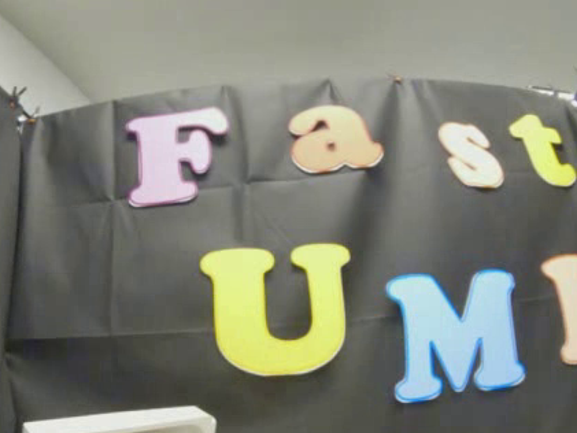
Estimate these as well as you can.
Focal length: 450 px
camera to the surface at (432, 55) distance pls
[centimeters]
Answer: Approximately 296.8 cm
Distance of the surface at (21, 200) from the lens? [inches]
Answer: Approximately 44.2 in
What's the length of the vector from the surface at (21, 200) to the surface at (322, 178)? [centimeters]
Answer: Approximately 87.4 cm
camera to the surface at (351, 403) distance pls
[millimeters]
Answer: Approximately 900 mm
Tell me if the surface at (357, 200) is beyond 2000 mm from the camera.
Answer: No
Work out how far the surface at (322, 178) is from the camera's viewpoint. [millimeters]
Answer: Approximately 1181 mm
